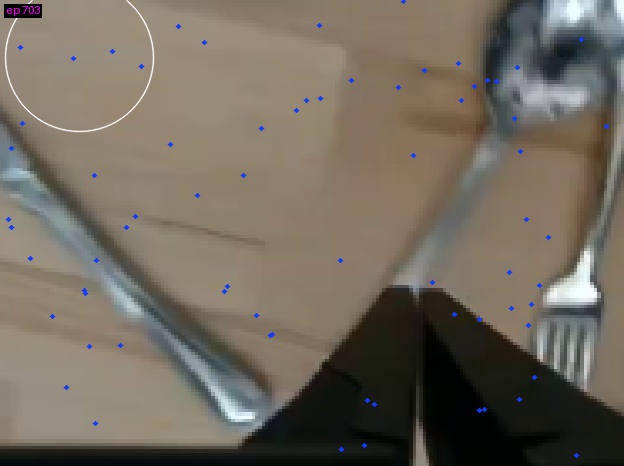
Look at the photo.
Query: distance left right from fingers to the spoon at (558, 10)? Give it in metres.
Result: Right 0.048 m.
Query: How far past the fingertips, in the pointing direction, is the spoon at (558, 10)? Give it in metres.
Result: Approx. 0.100 m.
